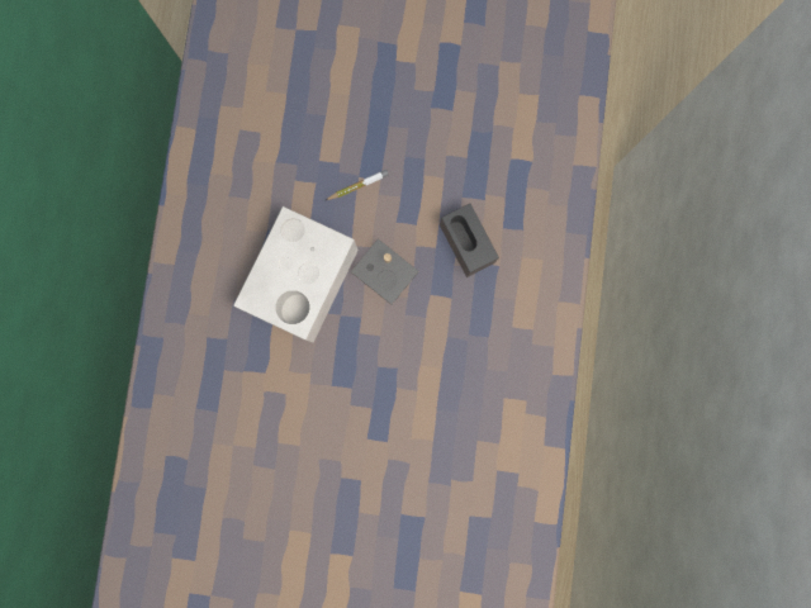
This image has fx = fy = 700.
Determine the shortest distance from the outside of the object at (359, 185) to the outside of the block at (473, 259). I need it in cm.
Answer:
9.0 cm
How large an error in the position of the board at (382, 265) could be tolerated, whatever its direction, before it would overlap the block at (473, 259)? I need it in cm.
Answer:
5.0 cm
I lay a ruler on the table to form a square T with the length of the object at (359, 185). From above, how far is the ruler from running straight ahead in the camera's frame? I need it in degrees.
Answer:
25 deg
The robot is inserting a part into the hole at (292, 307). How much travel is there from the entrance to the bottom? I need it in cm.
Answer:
4.3 cm
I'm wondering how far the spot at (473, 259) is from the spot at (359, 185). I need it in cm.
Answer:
17.4 cm
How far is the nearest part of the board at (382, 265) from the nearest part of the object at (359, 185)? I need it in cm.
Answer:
6.8 cm
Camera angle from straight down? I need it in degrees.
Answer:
6 deg
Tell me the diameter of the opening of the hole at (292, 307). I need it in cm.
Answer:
3.9 cm
